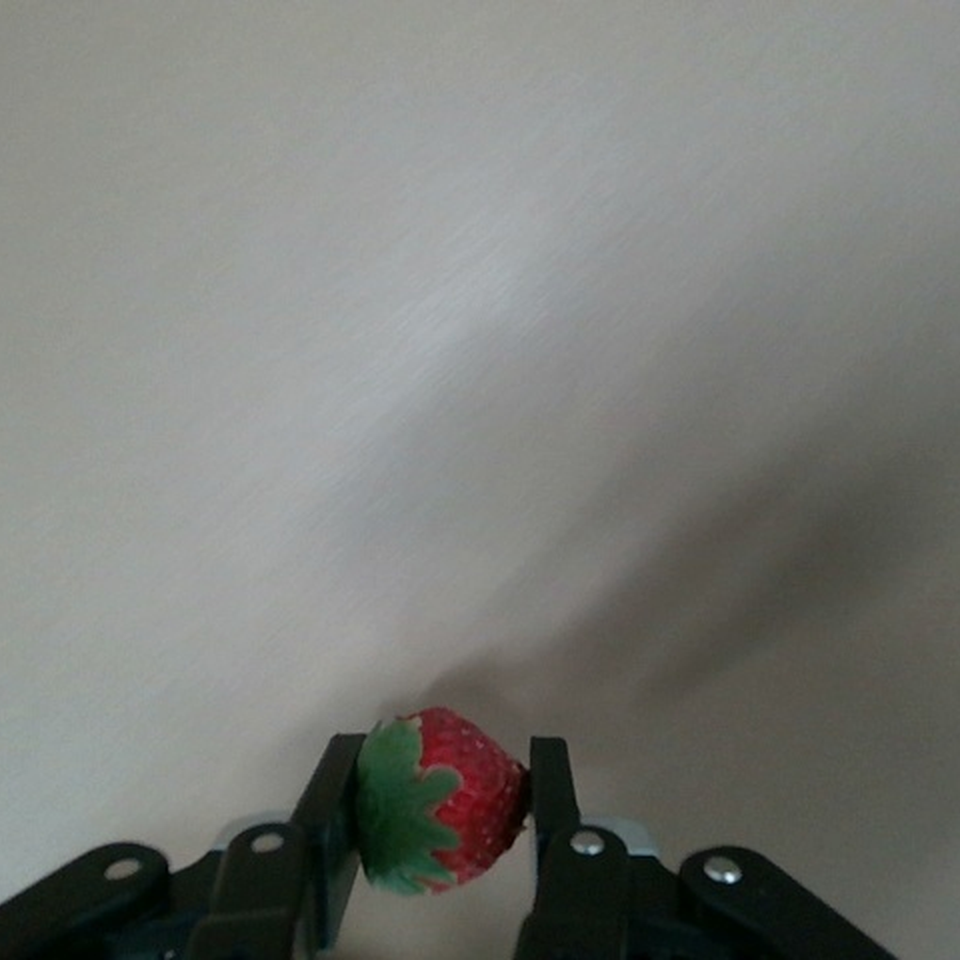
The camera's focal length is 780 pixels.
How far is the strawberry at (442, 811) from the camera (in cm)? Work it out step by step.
Real size ≈ 3.2 cm
Edge pixels: (442, 709), (442, 891)
Apparent size = 891 - 709 = 182 px
Depth = focal length * real size / apparent size = 780 * 3.2 / 182 = 13.7 cm
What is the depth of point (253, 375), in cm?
17.3
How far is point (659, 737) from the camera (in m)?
0.173
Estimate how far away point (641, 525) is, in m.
0.168
